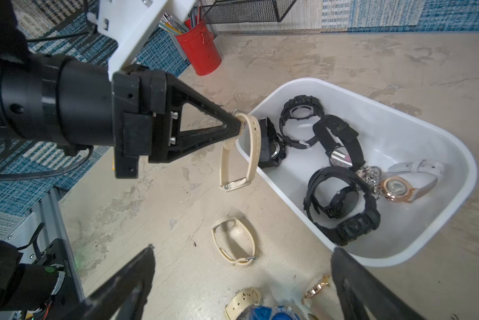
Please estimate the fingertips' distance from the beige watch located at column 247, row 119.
That's about 136 millimetres.

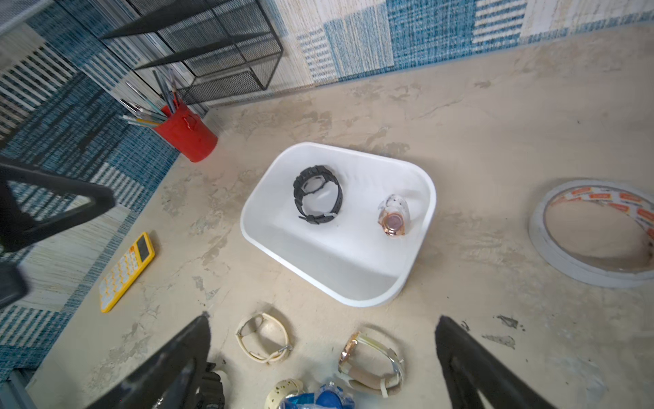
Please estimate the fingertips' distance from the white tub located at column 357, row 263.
That's about 216 millimetres.

